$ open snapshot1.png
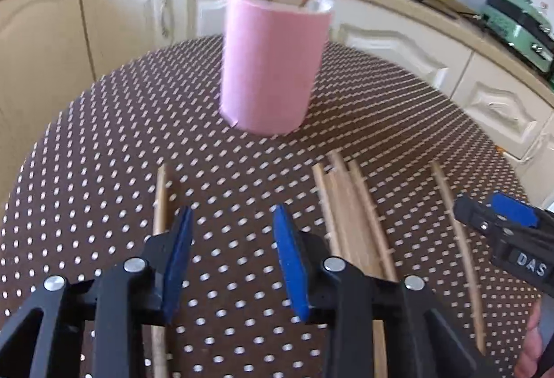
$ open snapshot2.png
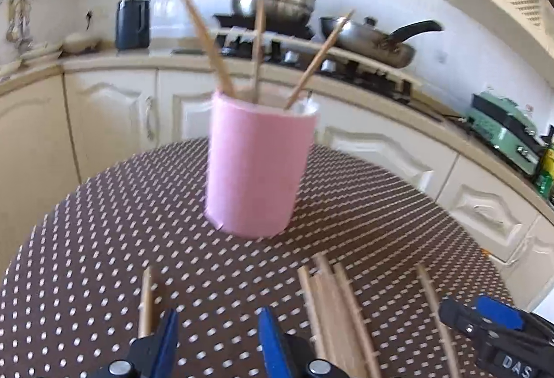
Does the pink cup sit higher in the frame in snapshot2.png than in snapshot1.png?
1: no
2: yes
1
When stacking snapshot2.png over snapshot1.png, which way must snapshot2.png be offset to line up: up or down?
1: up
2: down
1
